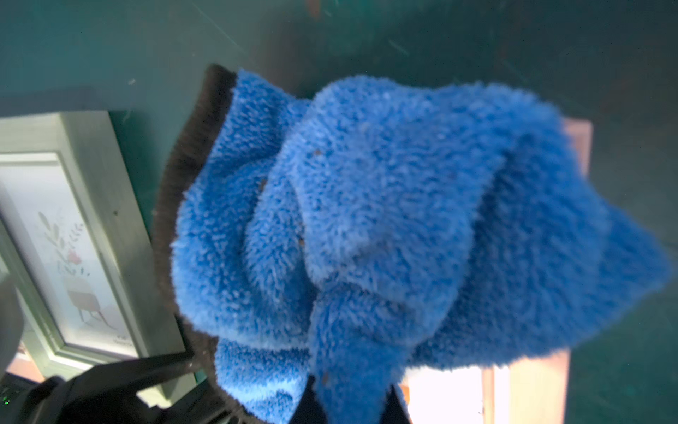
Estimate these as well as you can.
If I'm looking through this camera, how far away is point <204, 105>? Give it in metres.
0.071 metres
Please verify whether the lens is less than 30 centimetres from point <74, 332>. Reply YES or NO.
YES
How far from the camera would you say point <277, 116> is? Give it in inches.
3.0 inches
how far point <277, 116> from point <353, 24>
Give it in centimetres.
4.4 centimetres
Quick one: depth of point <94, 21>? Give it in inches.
4.4 inches
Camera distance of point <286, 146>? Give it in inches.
2.8 inches
